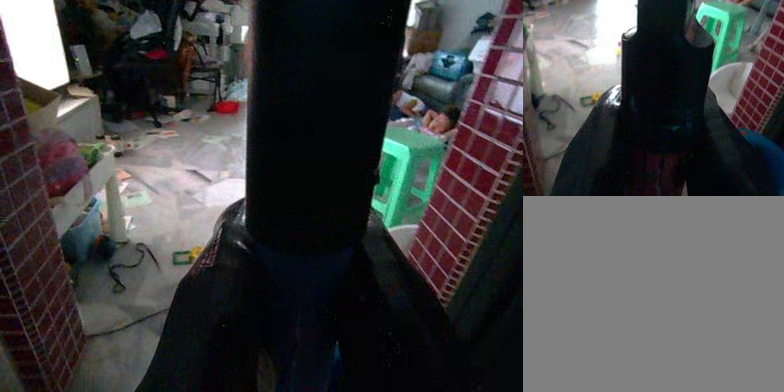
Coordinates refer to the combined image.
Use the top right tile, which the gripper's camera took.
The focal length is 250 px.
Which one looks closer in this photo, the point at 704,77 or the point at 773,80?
the point at 704,77

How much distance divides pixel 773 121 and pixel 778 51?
28.5cm

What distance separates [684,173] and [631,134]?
2.0cm

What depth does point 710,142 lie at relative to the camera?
2.52 inches

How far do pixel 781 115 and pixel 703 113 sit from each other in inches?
41.81

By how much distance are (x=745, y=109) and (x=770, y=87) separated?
175 millimetres

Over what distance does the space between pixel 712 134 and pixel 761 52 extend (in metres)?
1.041

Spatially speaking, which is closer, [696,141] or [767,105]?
[696,141]

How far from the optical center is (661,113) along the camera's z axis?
0.065 metres

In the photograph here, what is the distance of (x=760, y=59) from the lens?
1.007 meters

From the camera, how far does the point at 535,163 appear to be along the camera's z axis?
773mm

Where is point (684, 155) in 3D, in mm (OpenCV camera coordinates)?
(9, 16, 70)

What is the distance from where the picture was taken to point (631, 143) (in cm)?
6.9

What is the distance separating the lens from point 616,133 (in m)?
0.068

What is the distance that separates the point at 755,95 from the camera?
1050 mm

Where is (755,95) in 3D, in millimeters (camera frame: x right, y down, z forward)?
(424, -10, 1050)

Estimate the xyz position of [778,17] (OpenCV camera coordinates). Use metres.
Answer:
(0.457, -0.296, 0.911)

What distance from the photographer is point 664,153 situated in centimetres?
6.9

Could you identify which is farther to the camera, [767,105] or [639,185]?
[767,105]

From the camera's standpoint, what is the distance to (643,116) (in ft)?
0.214
